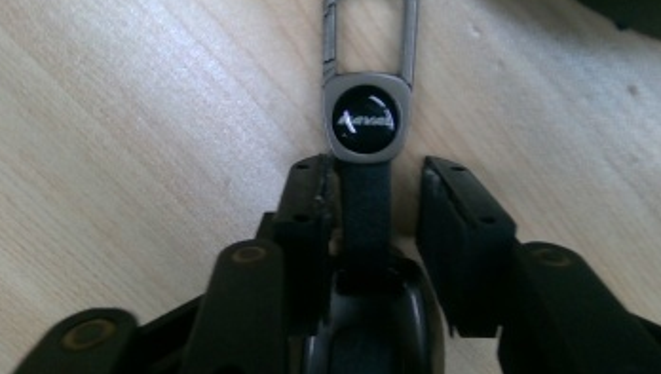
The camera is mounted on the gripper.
depth reading for the dark strap at column 367, row 221 (centimeters): 9
the grey carabiner clip at column 369, row 21 vs pixel column 152, row 261 nearer camera: grey carabiner clip at column 369, row 21
3D distance between pixel column 152, row 261 and the round black badge at column 365, row 122 (centimeters): 8
range to the round black badge at column 365, row 122 (centimeters): 8
pixel column 572, row 243 distance to camera (centimeters): 11
measured depth of pixel column 228, row 171 (centimeters): 11
pixel column 232, row 196 distance from lens (centimeters): 11
